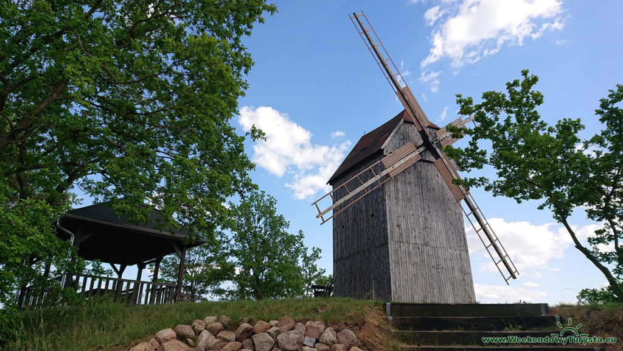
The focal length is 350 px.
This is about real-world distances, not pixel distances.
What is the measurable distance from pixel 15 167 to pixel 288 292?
1632 cm

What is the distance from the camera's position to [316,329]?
7.09 metres

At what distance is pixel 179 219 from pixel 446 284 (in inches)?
395

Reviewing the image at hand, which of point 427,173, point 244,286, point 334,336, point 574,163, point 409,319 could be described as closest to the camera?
point 334,336

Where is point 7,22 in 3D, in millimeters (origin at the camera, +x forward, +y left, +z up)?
(8312, 7200, 3625)

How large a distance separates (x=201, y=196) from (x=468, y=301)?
10915 mm

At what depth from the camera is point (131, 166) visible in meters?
8.75

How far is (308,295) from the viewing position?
85.1ft

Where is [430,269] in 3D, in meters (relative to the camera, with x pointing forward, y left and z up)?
(13.38, -4.53, -3.58)

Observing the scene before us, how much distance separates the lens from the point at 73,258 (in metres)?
9.90

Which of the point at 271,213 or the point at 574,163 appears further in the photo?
the point at 271,213

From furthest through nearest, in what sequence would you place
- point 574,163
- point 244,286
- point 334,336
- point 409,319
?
point 244,286 → point 574,163 → point 409,319 → point 334,336

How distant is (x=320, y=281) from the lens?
89.4 ft

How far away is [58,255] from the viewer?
7.75 meters

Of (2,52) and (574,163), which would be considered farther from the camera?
(574,163)

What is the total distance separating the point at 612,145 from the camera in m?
10.6

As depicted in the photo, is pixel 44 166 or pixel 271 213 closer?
pixel 44 166

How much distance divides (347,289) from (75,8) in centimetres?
1299

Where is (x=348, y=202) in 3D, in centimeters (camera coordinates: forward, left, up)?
(1611, -172, -124)

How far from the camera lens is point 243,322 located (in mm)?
7422

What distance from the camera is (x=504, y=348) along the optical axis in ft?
22.1

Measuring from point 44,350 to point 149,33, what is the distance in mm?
9791

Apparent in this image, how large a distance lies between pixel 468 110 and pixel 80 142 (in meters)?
14.3
